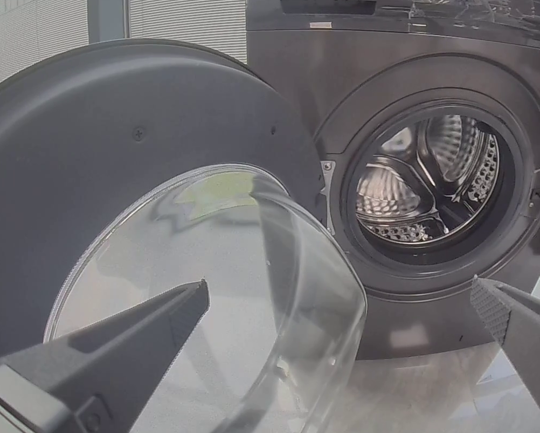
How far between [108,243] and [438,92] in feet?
1.31

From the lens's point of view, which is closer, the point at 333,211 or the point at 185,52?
the point at 185,52

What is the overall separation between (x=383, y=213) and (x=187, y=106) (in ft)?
2.18

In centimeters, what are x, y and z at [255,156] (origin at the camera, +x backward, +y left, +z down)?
(-23.7, 1.3, -5.0)

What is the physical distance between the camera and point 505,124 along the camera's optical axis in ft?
1.01

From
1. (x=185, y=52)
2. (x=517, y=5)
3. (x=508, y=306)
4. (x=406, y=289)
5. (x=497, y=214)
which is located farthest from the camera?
(x=406, y=289)

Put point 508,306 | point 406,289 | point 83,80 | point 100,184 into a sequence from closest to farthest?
point 508,306
point 83,80
point 100,184
point 406,289

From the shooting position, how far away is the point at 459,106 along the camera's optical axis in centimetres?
30.6

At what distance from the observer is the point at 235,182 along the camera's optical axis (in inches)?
8.90

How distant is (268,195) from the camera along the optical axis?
0.814 ft

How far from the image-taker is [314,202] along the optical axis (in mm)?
357

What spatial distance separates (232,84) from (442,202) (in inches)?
28.26

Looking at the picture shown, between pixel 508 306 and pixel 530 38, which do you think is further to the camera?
pixel 530 38

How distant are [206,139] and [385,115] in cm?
26.9

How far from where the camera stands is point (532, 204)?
36.7 cm

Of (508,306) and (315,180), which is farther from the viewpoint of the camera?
(315,180)

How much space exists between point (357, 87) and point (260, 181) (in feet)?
0.64

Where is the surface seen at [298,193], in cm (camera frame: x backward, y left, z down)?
(-31.8, -3.2, -2.6)

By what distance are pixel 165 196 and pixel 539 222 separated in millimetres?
594

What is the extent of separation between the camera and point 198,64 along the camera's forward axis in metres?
0.16

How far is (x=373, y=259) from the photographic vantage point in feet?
1.57

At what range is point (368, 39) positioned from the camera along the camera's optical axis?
0.932ft

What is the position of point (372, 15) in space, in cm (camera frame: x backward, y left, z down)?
(-26.5, -11.7, -24.2)
